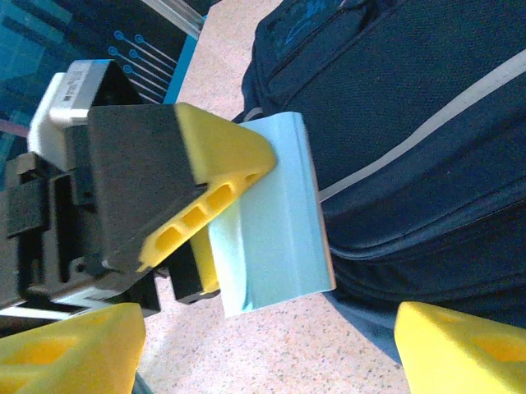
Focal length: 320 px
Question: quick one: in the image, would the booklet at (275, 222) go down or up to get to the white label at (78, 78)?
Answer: up

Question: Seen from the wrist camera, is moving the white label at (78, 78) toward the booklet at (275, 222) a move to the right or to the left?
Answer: right

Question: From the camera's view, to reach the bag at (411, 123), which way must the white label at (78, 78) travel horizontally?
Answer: right

